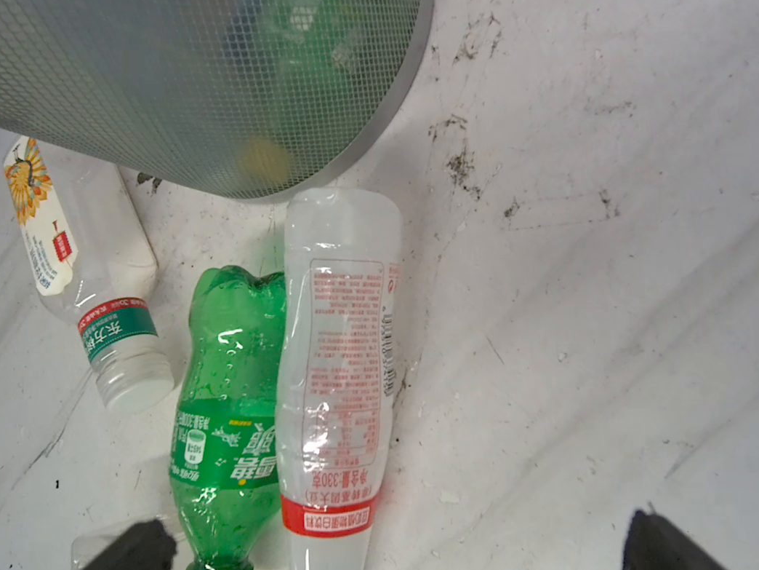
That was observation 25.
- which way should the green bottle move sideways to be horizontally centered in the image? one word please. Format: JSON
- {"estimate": "right"}
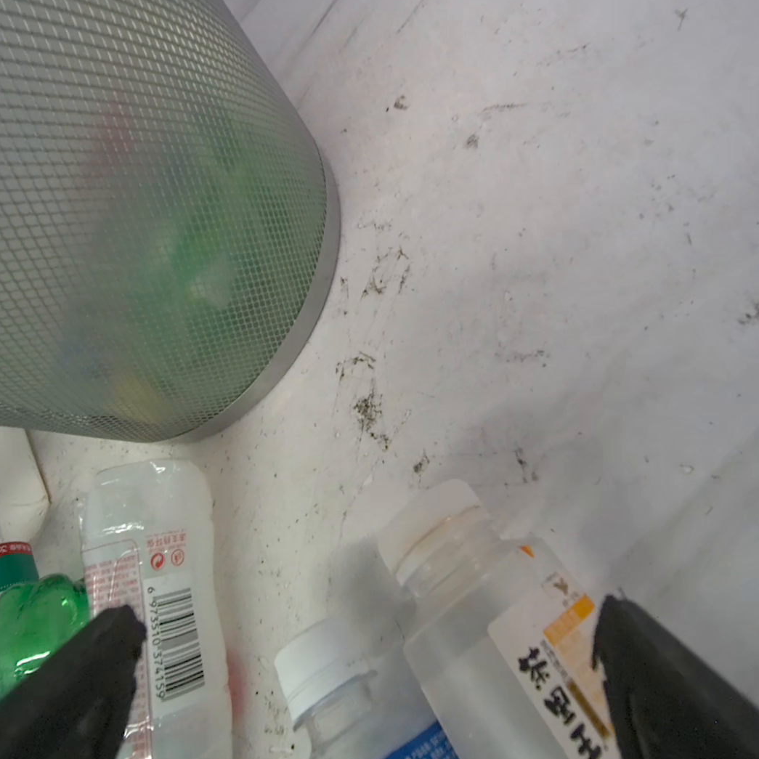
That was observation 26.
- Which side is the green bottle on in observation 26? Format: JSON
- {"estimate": "left"}
